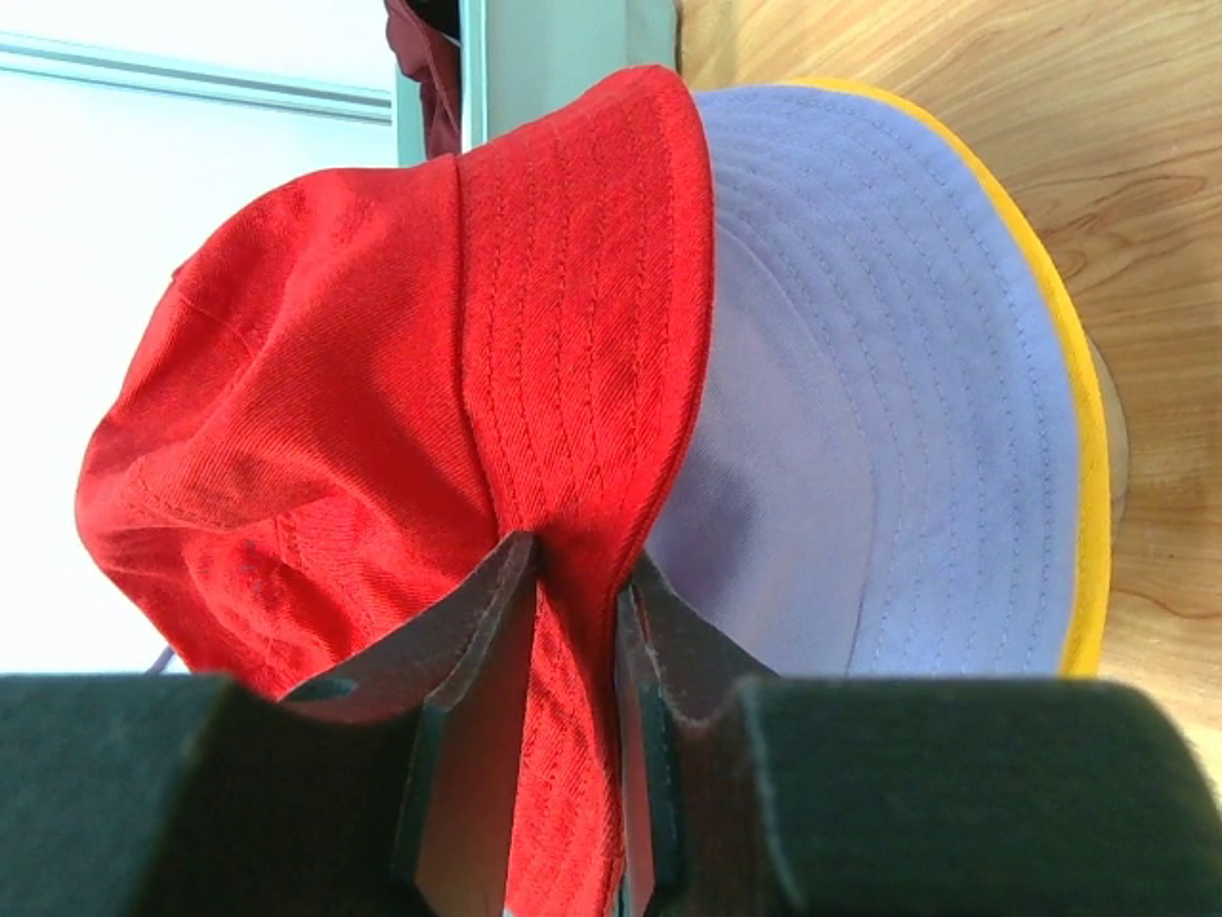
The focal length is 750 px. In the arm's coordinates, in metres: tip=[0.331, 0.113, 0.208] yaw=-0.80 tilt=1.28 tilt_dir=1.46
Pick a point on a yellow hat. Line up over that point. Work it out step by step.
Yellow hat: pixel (1074, 383)
Going straight down, the gripper lands at: (817, 531)
Error right in the image ~ 0.030 m
Error up in the image ~ 0.035 m
Image right, in the arm's axes = (cos(yaw), sin(yaw)) = (cos(-0.80), sin(-0.80)) = (0.697, -0.717)
Image up, in the arm's axes = (-sin(yaw), cos(yaw)) = (0.717, 0.697)
Move = error right * image right + error up * image up = 0.030 * (0.697, -0.717) + 0.035 * (0.717, 0.697) = (0.046, 0.003) m
Target = tip + move = (0.331, 0.113) + (0.046, 0.003) = (0.377, 0.116) m
Distance to move = sqrt(0.046**2 + 0.003**2) = 0.046 m
Lined up before moving (within 0.02 m)? 0.046 >= 0.02, so no
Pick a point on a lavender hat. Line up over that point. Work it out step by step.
Lavender hat: pixel (841, 383)
Going straight down, the gripper lands at: (817, 531)
Error right in the image ~ -0.003 m
Error up in the image ~ 0.035 m
Image right, in the arm's axes = (cos(yaw), sin(yaw)) = (cos(-0.80), sin(-0.80)) = (0.697, -0.717)
Image up, in the arm's axes = (-sin(yaw), cos(yaw)) = (0.717, 0.697)
Move = error right * image right + error up * image up = -0.003 * (0.697, -0.717) + 0.035 * (0.717, 0.697) = (0.023, 0.027) m
Target = tip + move = (0.331, 0.113) + (0.023, 0.027) = (0.354, 0.140) m
Distance to move = sqrt(0.023**2 + 0.027**2) = 0.035 m
Lined up before moving (within 0.02 m)? 0.035 >= 0.02, so no
